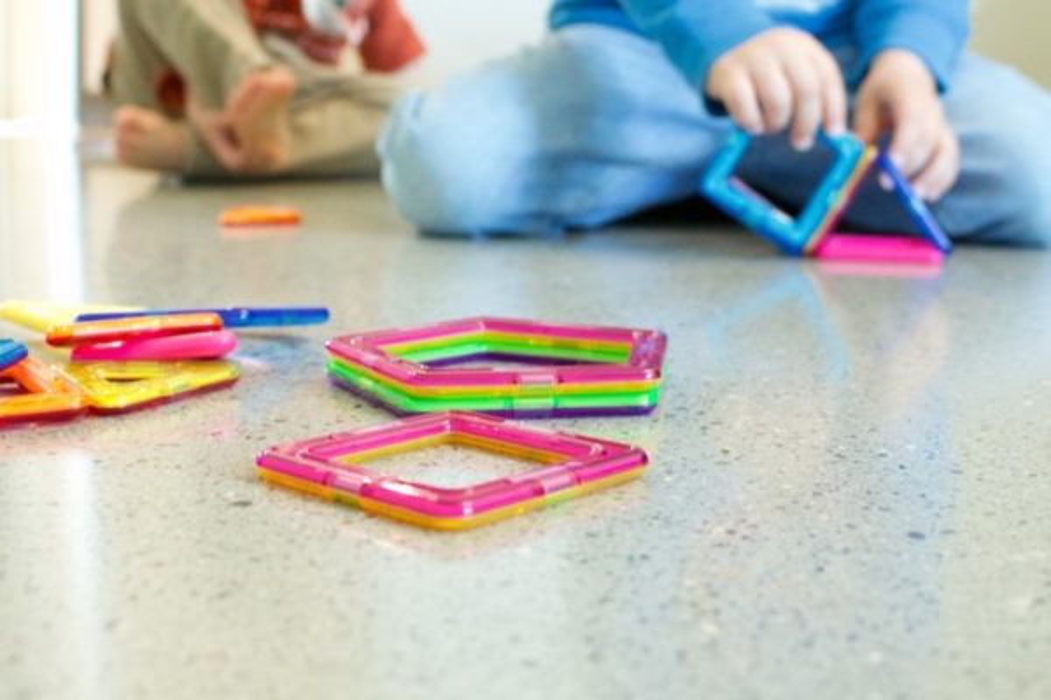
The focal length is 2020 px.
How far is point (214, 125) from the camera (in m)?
1.229
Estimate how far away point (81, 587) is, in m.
0.511
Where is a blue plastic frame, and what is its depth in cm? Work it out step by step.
Location: (766, 209)
Opposite edges: (705, 195), (848, 181)
Size in the image = √((848 − 705)² + (195 − 181)²) = 144 px
True size ≈ 6.5 cm
Distance = focal length × true size ÷ size in the image = 2020 × 6.5 ÷ 144 = 91.2 cm
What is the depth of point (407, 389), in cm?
60.3
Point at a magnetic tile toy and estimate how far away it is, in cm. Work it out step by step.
Location: (452, 506)
Opposite edges: (260, 471), (645, 468)
Size in the image = √((645 − 260)² + (471 − 468)²) = 385 px
True size ≈ 10.5 cm
Distance = focal length × true size ÷ size in the image = 2020 × 10.5 ÷ 385 = 55.1 cm
